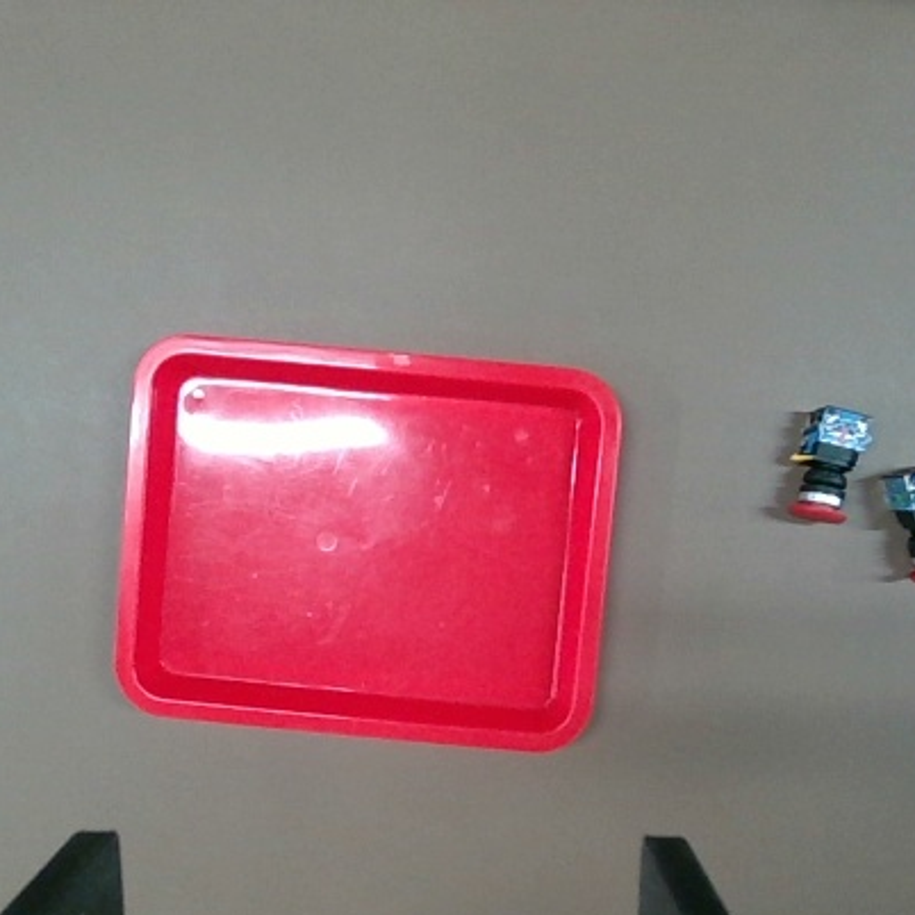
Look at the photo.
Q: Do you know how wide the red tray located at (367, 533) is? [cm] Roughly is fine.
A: Close to 33 cm.
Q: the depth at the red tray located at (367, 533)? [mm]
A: About 631 mm.
